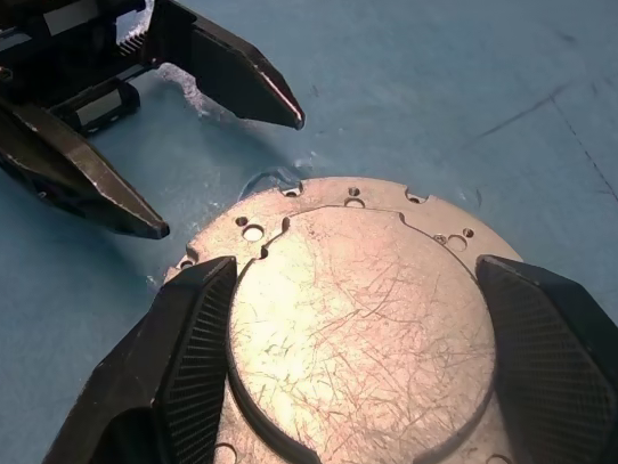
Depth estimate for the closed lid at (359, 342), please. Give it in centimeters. It's roughly 9.3 cm from the lens.
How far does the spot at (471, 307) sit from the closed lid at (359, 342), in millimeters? Around 26 mm, point to point.
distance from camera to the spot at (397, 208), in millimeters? Maybe 124 mm.
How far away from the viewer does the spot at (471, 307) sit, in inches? About 3.9 in from the camera.
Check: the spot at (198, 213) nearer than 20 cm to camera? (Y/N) Y.
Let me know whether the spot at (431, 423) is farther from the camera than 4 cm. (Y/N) Y.
